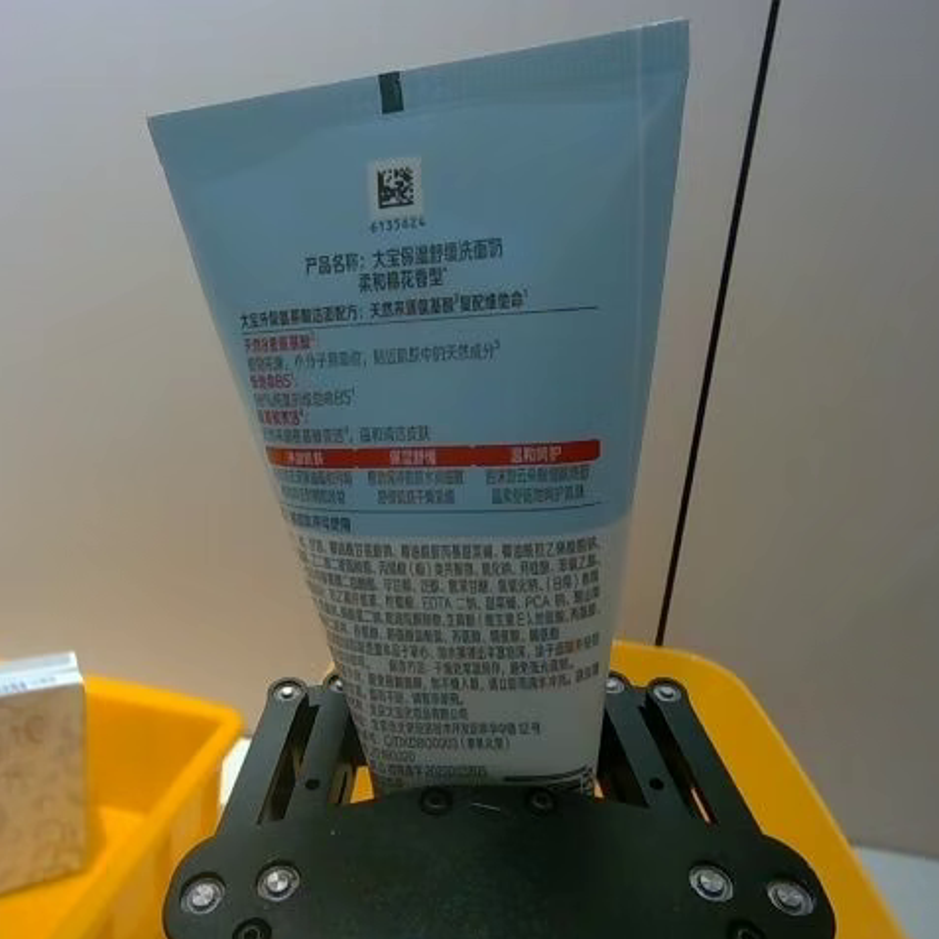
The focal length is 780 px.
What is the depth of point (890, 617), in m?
0.42
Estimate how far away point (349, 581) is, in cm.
11.0
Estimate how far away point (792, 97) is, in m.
0.37
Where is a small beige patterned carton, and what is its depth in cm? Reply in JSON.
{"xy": [8, 719], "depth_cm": 33.7}
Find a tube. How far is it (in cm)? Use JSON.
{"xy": [428, 247], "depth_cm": 8.2}
